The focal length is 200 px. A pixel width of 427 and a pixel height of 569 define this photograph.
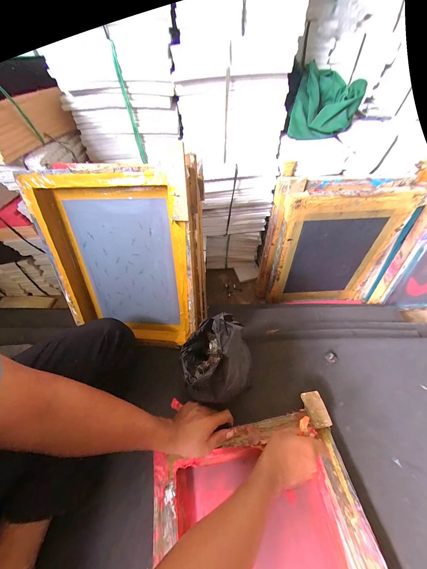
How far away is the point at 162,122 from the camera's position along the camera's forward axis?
0.545 m

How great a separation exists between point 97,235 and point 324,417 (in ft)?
2.182

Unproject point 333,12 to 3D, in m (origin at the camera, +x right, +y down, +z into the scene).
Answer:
(0.313, -0.708, 0.512)

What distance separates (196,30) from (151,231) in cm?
41.8

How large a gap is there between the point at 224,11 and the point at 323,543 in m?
1.044

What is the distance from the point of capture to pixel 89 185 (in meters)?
0.397

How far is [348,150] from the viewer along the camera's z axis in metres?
0.515

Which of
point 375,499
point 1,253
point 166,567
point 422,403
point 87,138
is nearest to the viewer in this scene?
point 166,567

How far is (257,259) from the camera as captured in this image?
89.0 centimetres

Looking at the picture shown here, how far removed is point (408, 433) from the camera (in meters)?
0.450

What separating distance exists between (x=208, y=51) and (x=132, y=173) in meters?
0.409

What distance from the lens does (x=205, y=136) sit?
1.928 ft

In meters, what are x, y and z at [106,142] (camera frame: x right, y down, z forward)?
(-0.318, -0.423, 0.586)

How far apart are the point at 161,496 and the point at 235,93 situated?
0.916 metres

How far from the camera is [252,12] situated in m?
0.418

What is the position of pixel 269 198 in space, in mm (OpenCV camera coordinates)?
(199, -305, 697)

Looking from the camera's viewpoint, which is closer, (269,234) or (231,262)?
(269,234)

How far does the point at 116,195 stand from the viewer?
0.438 m

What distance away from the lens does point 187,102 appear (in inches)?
20.53

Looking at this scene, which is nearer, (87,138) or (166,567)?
(166,567)

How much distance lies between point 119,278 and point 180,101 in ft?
1.631

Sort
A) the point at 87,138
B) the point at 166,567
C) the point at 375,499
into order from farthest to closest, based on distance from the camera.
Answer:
the point at 87,138
the point at 375,499
the point at 166,567
